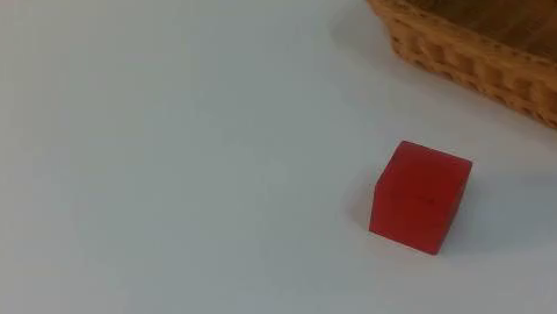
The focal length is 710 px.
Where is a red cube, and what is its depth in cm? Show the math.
Pixel: (420, 185)
Endpoints: (402, 241), (432, 150)
Apparent size = √((432 - 402)² + (241 - 150)²) = 96 px
Real size ≈ 6.5 cm
Distance = focal length × real size / apparent size = 710 × 6.5 / 96 = 48.1 cm
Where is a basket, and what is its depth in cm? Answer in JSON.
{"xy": [496, 7], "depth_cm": 64.7}
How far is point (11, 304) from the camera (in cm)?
47.7
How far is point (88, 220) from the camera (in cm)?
52.1
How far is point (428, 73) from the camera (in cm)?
61.0
